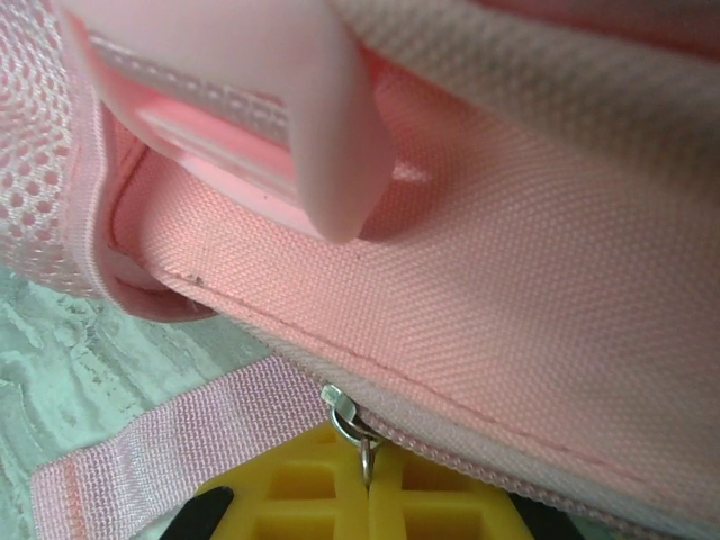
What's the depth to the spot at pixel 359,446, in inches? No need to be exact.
3 inches from the camera.
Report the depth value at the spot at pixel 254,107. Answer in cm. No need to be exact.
Depth: 5 centimetres.
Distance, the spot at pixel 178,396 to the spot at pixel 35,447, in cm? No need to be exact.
Around 4 centimetres.
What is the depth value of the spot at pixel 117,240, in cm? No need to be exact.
Estimated at 7 centimetres.
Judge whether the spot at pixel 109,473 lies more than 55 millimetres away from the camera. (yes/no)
Yes.
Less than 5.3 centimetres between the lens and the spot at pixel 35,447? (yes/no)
No.
